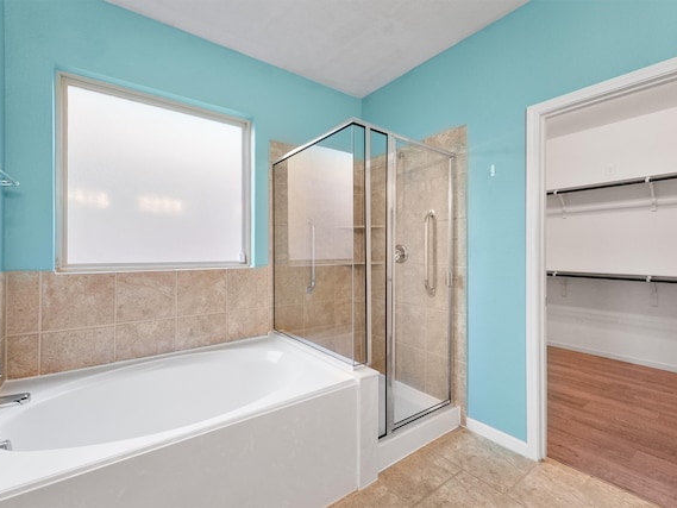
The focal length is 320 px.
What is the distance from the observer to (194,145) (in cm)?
217

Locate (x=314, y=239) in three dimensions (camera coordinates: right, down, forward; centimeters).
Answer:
(-17, -10, 222)

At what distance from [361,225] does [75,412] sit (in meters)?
1.74

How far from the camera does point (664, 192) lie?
317 cm

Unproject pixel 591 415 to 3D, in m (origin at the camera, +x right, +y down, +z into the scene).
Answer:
(1.79, 1.15, 2.33)

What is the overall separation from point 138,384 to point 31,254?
89cm

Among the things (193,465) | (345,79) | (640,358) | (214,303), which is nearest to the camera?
(193,465)

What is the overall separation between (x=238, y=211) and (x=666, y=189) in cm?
398

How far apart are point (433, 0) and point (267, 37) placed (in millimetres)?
1060

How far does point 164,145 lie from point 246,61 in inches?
34.5

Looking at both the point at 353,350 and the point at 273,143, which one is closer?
the point at 353,350

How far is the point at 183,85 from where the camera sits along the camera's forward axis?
203cm

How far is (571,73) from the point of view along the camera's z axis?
1.72 metres

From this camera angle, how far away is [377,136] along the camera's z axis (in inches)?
74.2

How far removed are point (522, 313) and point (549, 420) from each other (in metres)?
0.97

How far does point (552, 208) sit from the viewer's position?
153 inches

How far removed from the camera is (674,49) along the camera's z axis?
1439mm

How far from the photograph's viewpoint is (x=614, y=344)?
348cm

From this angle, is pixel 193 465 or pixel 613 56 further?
pixel 613 56

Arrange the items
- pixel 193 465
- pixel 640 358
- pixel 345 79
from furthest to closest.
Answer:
pixel 640 358
pixel 345 79
pixel 193 465

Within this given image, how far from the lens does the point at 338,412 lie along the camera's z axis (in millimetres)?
1553

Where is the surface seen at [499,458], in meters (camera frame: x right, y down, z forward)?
(0.92, 1.17, 1.86)

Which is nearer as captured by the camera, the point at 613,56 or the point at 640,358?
the point at 613,56
